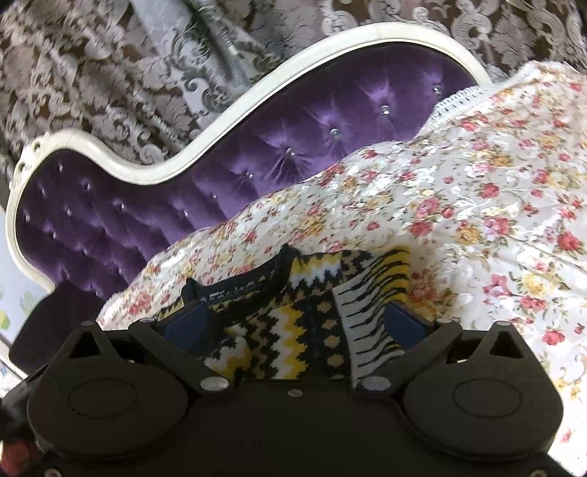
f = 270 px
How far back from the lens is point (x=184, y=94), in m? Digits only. 0.426
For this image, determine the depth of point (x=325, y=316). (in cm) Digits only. 21.3
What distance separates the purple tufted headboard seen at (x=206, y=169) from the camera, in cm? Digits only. 51.0
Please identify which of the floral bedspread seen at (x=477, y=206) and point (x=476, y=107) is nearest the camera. floral bedspread seen at (x=477, y=206)
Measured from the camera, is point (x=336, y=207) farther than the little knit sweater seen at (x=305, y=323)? yep
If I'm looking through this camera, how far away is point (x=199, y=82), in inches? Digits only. 16.0
